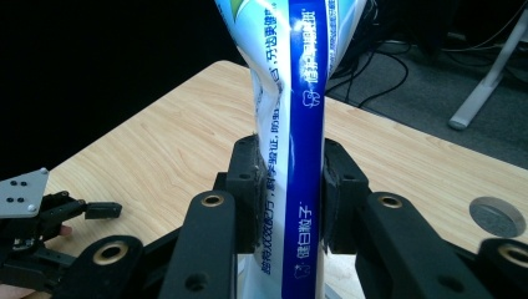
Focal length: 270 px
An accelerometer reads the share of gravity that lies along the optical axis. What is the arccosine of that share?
42°.

